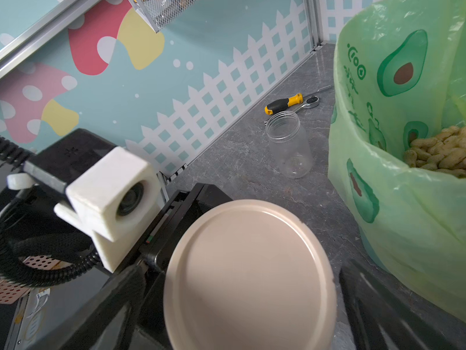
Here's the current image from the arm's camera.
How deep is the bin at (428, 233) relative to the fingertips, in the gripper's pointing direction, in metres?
Around 0.030 m forward.

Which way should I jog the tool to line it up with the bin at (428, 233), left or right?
Right, that's it.

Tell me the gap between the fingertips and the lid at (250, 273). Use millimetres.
It's 7 mm.

